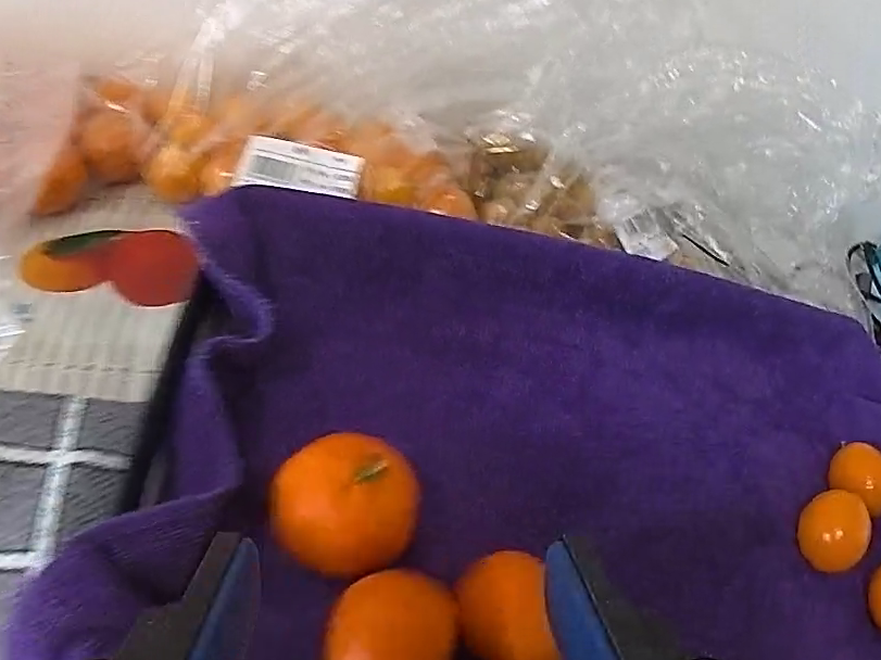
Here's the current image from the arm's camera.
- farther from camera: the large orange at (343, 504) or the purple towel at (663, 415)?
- The purple towel
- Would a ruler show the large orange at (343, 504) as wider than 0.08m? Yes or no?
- No
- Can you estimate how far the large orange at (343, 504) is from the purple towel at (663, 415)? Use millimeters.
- 158mm
